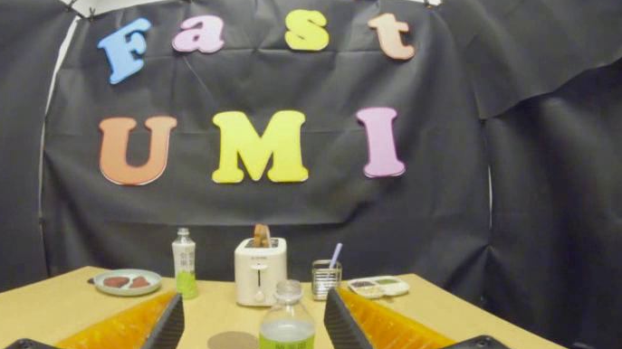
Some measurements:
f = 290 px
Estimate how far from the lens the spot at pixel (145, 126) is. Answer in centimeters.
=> 95.0 cm
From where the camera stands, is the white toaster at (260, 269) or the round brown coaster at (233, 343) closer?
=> the round brown coaster
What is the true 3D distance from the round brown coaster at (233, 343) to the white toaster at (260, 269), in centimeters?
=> 22.7 cm
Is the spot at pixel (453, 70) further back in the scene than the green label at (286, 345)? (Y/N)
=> Y
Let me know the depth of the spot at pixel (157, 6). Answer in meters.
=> 1.038 m
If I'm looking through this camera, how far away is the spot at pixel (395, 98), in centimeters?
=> 104.8 cm
